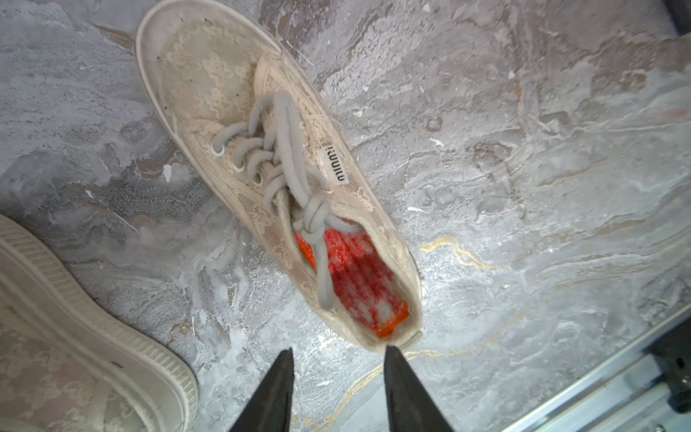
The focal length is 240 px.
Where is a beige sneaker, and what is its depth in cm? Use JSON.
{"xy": [188, 45], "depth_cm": 14.0}
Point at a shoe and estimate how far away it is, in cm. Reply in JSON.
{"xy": [87, 375], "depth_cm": 15.1}
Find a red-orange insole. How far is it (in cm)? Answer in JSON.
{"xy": [363, 278], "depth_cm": 13.1}
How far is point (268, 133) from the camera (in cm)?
12.7
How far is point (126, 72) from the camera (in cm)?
18.3
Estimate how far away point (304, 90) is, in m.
0.150
